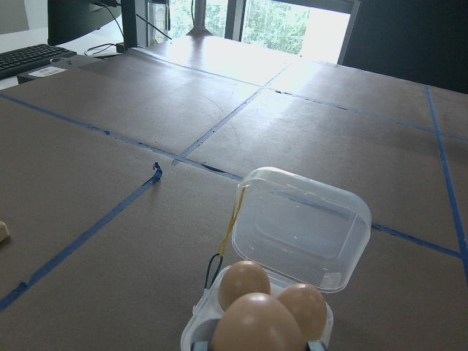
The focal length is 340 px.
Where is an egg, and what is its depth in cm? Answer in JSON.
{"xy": [246, 277], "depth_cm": 27.4}
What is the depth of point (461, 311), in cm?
34.6
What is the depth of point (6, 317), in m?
0.28
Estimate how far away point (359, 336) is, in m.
0.31
